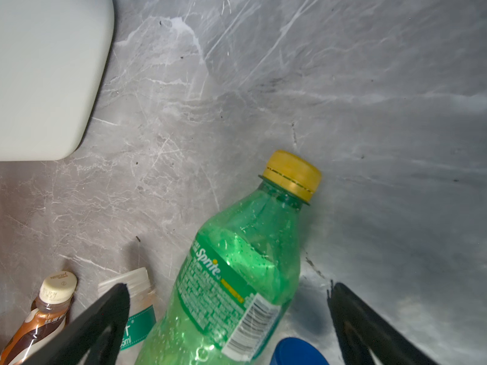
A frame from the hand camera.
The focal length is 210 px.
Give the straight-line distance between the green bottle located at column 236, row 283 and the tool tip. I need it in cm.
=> 0.6 cm.
